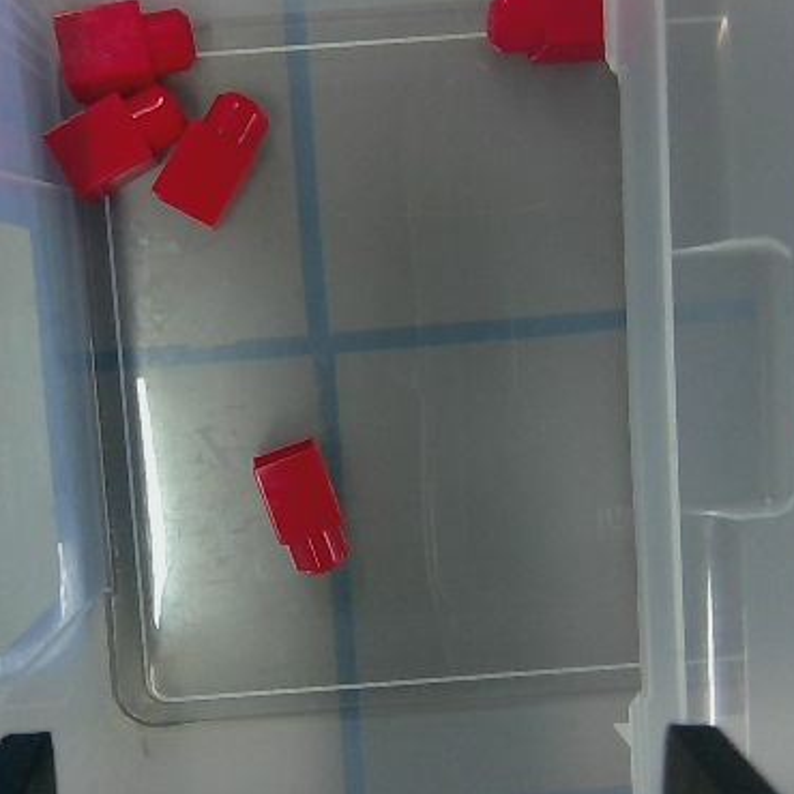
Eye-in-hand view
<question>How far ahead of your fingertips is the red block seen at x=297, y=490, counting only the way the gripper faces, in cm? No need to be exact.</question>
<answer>Approximately 28 cm.</answer>
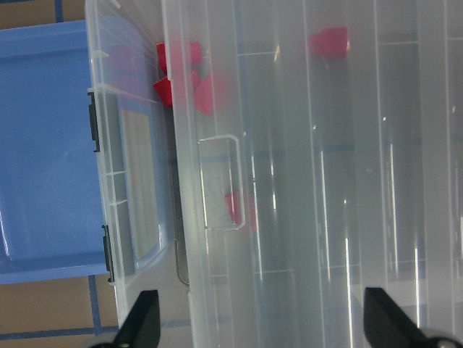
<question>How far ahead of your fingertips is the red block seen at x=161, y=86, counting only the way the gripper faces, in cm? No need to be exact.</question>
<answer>Approximately 28 cm.</answer>
